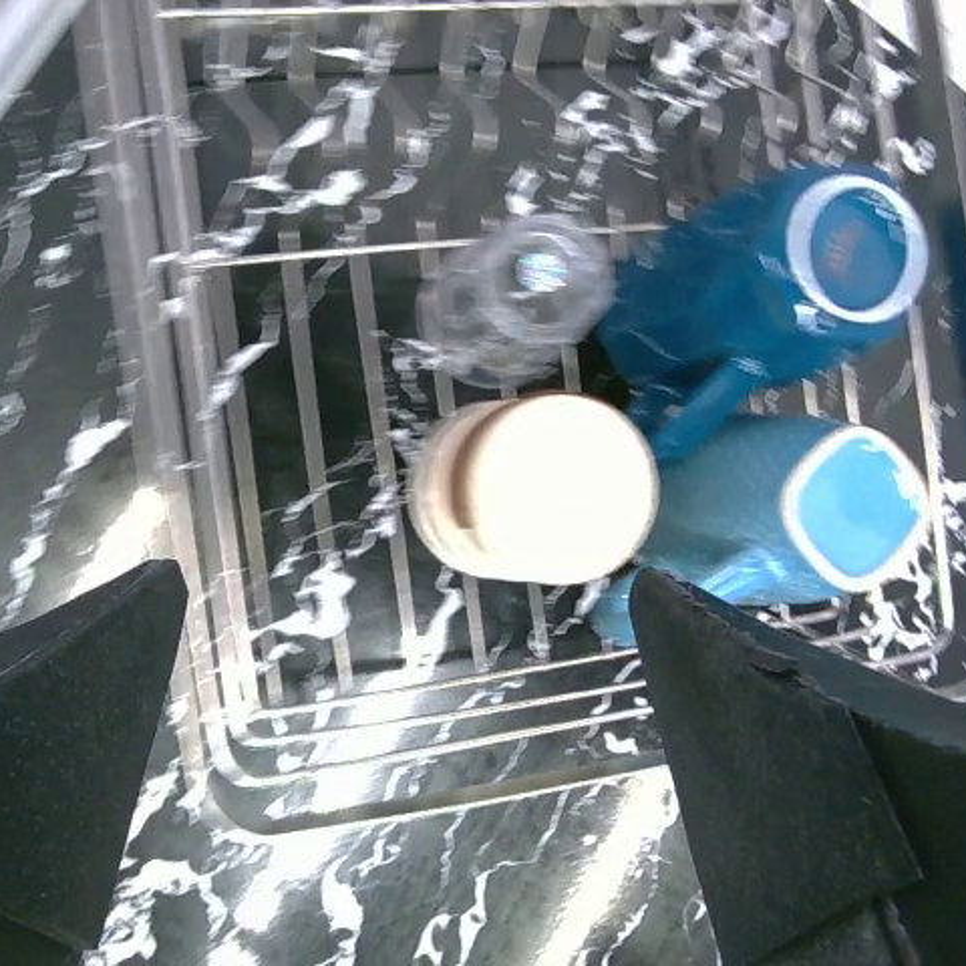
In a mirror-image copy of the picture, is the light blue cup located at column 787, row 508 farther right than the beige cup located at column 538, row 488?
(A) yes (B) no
B
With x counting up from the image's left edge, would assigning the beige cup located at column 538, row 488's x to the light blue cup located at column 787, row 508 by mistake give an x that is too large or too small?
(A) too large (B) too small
B
